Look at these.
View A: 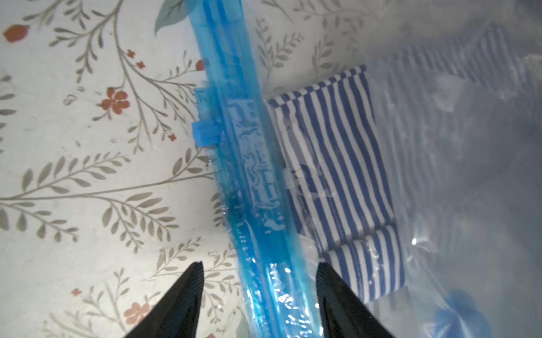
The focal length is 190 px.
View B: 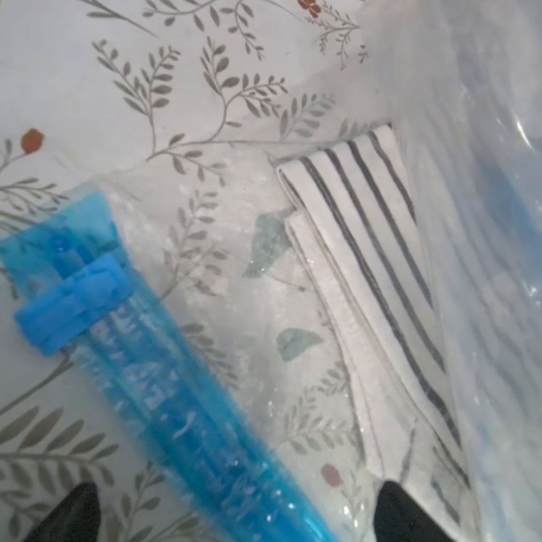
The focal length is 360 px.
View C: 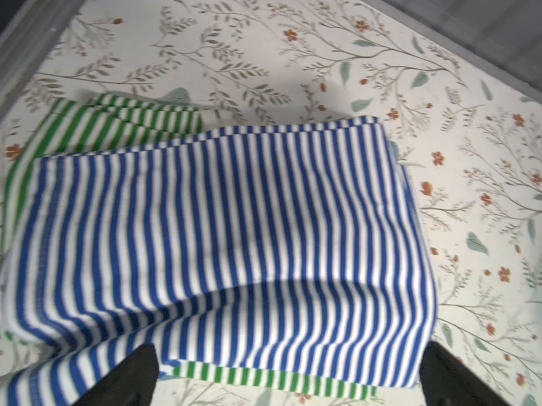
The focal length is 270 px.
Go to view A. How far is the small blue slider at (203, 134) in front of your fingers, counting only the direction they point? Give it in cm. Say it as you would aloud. Four centimetres.
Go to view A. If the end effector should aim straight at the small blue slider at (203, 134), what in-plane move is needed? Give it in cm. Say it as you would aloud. Four centimetres left and five centimetres up.
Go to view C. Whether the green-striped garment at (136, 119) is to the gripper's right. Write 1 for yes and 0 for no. 0
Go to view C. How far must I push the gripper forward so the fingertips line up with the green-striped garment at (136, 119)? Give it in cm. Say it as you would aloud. Seventeen centimetres.
